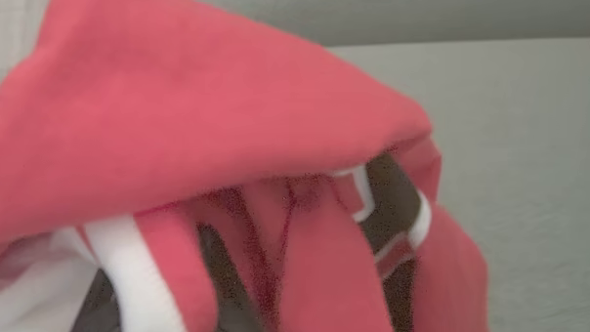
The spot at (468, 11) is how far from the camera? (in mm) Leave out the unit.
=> 612
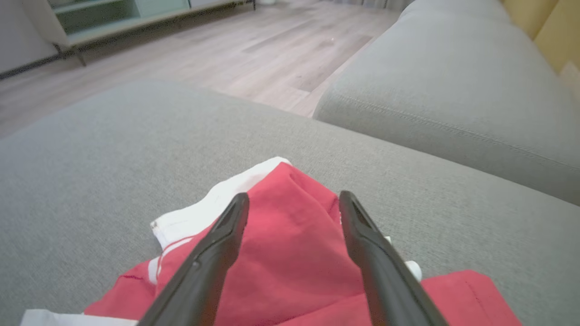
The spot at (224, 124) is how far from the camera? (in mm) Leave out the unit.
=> 323
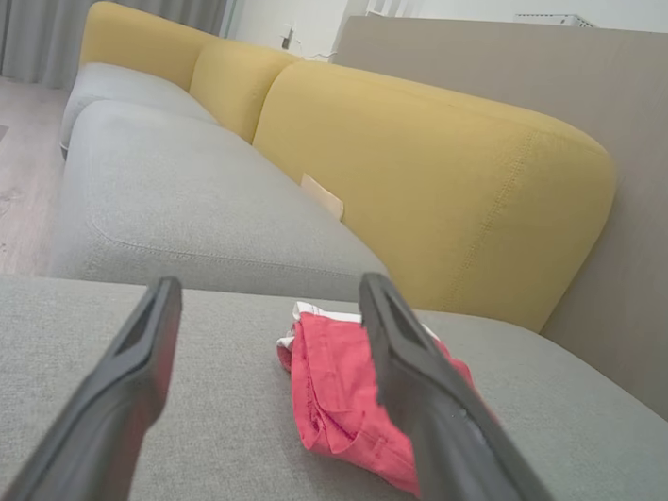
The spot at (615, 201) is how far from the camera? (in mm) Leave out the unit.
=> 932
